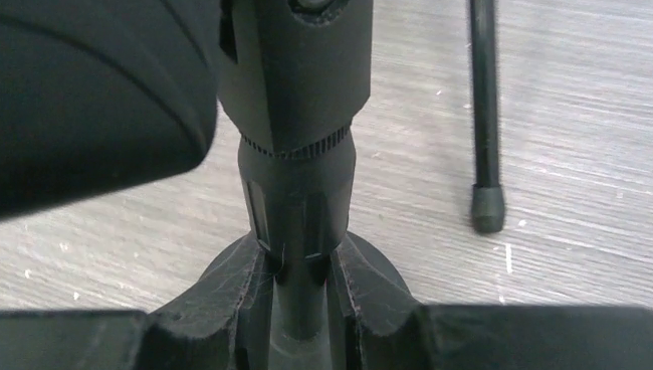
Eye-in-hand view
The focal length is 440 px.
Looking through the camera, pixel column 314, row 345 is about eighteen centimetres away.
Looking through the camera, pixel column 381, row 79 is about thirty-one centimetres away.
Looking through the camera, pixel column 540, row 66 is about thirty-two centimetres away.
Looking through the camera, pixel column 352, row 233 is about twenty-four centimetres away.
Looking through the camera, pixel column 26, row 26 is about four centimetres away.
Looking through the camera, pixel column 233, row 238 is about twenty-four centimetres away.
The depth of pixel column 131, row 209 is twenty-five centimetres.
